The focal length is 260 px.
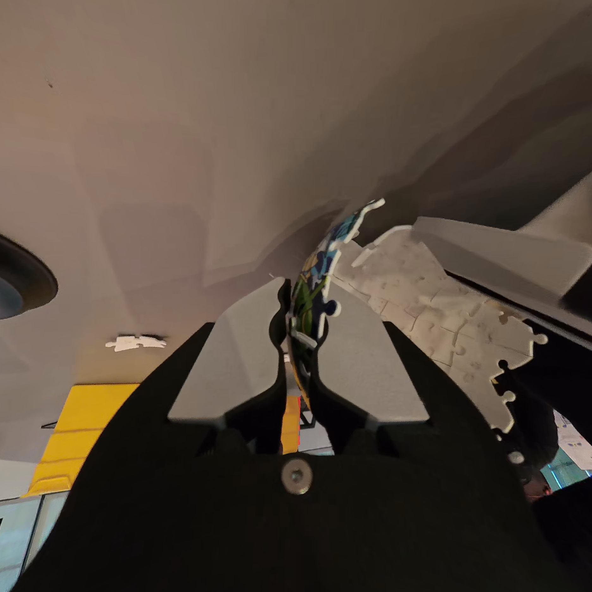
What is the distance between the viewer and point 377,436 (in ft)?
0.20

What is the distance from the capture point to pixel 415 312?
7.20 inches

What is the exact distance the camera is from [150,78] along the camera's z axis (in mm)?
79

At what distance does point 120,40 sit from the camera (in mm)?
72

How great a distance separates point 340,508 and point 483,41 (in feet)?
0.44

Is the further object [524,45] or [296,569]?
[524,45]

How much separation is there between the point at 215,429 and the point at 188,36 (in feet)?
0.35

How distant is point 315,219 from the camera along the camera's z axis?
13.6cm

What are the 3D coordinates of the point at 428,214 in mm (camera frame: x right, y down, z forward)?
(74, -46, 142)

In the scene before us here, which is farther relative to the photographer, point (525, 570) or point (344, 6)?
point (344, 6)

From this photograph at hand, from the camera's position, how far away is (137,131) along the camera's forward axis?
0.298ft

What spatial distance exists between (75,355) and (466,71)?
0.33 meters

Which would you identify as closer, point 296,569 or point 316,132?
point 296,569

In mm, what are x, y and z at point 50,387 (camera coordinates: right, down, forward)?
(-280, 105, 295)

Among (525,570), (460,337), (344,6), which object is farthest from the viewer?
(460,337)

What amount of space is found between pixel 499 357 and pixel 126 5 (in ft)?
0.72

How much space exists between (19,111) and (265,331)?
0.341 feet

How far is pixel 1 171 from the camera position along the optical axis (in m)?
0.10

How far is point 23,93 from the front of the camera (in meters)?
0.08

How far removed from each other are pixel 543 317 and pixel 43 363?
0.36 meters

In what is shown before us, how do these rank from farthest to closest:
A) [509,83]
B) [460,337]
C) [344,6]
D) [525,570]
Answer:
[460,337], [509,83], [344,6], [525,570]

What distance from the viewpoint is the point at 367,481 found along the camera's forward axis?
4.8 centimetres

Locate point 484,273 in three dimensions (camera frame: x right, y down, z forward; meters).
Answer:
(0.062, -0.007, 0.082)
